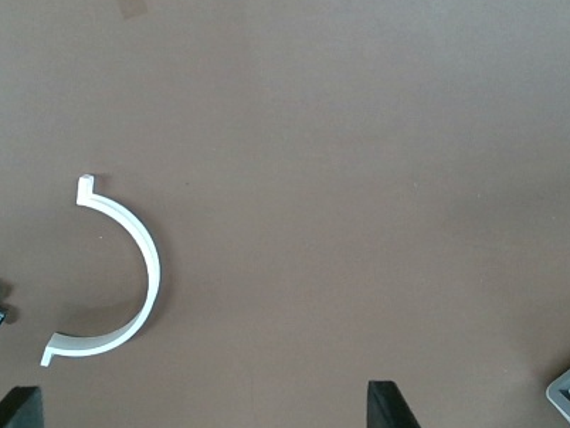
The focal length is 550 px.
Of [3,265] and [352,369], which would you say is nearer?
[3,265]

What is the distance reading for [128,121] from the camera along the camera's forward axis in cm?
50.1

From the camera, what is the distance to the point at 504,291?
0.567 metres

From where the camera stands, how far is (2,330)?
1.760 ft

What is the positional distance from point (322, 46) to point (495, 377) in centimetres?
37.9

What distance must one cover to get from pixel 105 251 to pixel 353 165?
254mm

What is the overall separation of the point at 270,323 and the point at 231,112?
213 millimetres

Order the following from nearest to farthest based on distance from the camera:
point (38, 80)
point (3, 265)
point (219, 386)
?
1. point (38, 80)
2. point (3, 265)
3. point (219, 386)

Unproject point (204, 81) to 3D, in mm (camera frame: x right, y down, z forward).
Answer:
(-74, -122, 498)

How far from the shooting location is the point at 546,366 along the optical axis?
589 mm

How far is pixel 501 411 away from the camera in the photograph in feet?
1.957

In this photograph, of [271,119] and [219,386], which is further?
[219,386]

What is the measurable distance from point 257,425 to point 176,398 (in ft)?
0.292

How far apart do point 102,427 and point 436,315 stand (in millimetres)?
361

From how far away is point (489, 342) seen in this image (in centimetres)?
57.8

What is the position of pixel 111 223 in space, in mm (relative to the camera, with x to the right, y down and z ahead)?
(-168, 9, 521)

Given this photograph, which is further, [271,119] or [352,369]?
[352,369]

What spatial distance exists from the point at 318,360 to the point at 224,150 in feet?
0.765

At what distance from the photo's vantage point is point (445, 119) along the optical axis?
0.524 metres

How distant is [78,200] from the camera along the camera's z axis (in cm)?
50.1

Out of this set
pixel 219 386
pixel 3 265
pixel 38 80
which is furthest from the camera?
pixel 219 386

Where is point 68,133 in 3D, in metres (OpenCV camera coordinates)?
(-0.203, -0.075, 0.499)

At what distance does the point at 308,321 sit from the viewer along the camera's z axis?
0.558 m
